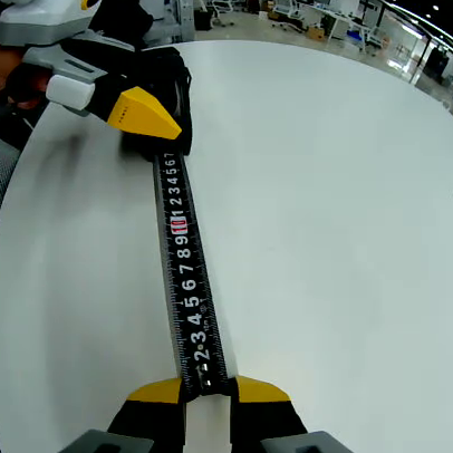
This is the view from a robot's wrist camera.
[INFO] estimated width of the black tape measure seen at [192, 316]: 0.9 inches
[INFO] camera-to-black tape measure seen at [192, 316] distance: 4.5 inches
